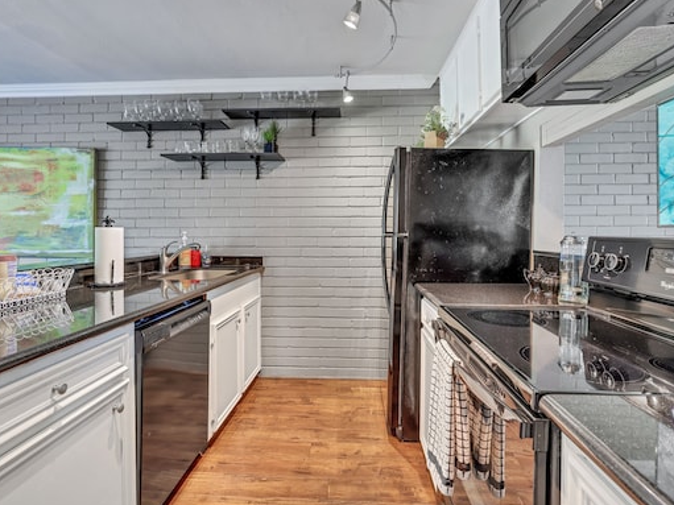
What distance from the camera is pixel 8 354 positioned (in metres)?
0.88

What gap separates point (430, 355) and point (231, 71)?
261cm

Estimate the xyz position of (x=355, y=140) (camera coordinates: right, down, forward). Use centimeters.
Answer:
(15, -93, 324)

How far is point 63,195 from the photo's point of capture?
3.39m

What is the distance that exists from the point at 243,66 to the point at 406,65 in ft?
4.10

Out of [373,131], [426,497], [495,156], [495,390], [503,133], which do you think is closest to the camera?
[495,390]

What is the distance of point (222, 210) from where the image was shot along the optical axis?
11.0 ft

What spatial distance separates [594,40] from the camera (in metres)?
0.91

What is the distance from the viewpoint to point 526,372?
794mm

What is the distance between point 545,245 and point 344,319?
1702mm

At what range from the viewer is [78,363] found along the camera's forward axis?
1120 mm

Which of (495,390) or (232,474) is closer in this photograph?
(495,390)

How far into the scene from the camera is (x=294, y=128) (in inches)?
129

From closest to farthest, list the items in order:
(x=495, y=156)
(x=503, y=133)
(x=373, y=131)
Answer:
(x=495, y=156) → (x=503, y=133) → (x=373, y=131)

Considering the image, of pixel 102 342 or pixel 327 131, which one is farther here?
pixel 327 131

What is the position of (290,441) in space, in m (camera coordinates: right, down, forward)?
(-0.26, 1.08, 2.28)

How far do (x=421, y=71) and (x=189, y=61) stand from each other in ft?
5.82

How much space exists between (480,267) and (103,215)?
3119mm

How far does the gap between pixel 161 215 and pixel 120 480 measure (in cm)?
244

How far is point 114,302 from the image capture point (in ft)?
5.08

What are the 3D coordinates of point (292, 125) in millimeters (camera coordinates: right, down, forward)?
(-375, -1065, 3280)

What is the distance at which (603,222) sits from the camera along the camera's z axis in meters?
2.02
